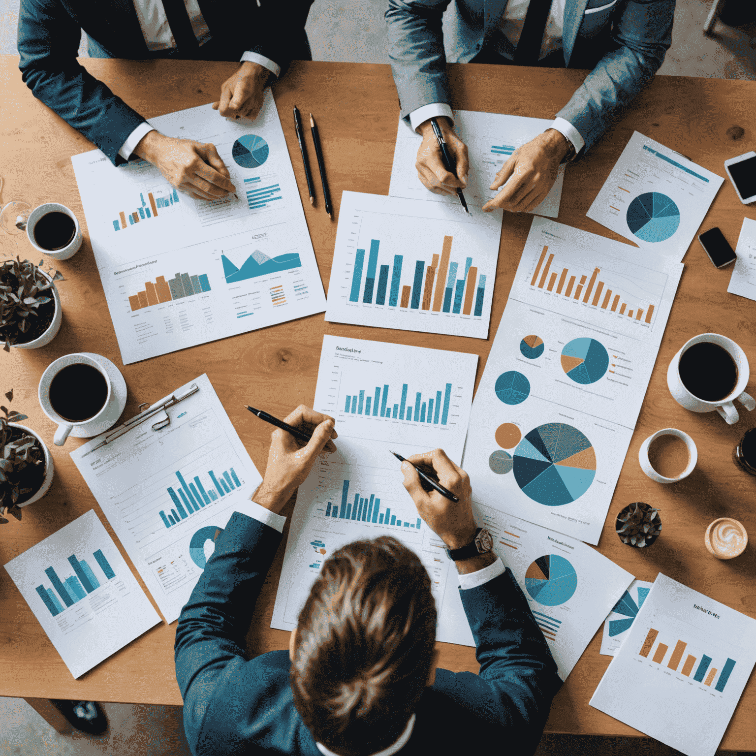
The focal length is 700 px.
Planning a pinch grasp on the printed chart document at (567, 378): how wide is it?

8.4 inches.

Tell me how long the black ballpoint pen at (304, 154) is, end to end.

5.5 inches.

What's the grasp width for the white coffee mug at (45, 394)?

3.5 inches.

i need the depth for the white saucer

35.6 inches.

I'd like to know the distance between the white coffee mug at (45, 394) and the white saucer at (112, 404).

3.1 inches.

